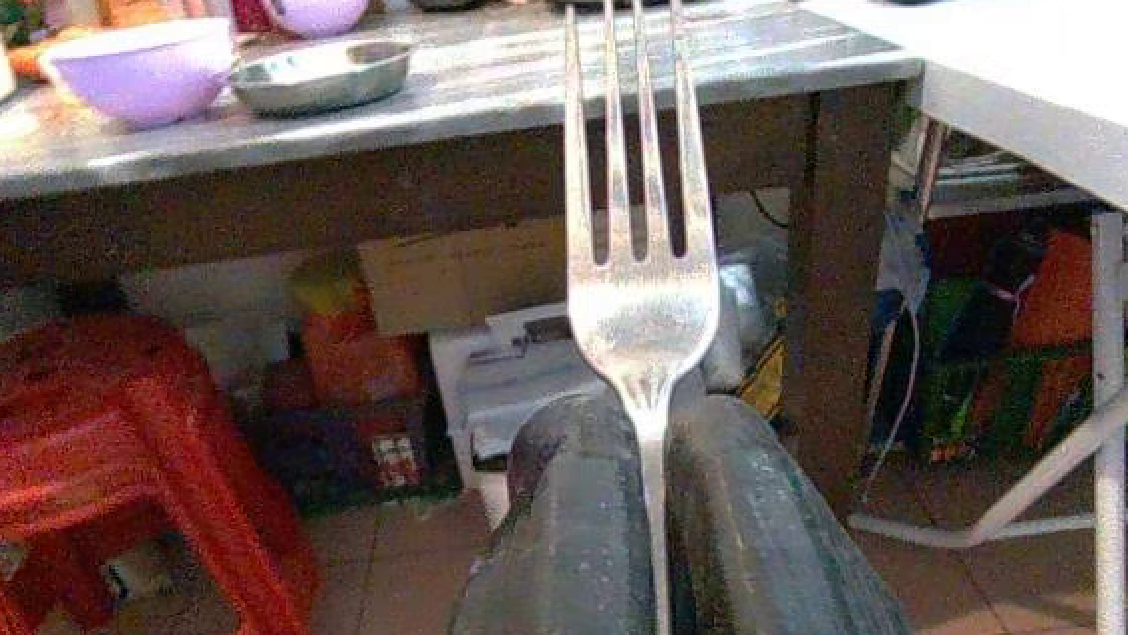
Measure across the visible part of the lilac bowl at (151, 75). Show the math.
Physical size ~ 12.5 cm
Opposite edges: (69, 89), (232, 62)
Size in pixels = sqrt((232 - 69)**2 + (89 - 62)**2) = 165 px
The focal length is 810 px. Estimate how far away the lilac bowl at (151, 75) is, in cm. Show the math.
Depth = focal length * physical size / size in pixels = 810 * 12.5 / 165 = 61.4 cm
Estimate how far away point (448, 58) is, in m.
0.758
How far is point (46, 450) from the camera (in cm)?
79.8
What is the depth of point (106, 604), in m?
1.173
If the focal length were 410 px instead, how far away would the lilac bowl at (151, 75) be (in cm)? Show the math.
Depth = focal length * physical size / size in pixels = 410 * 12.5 / 165 = 31.1 cm
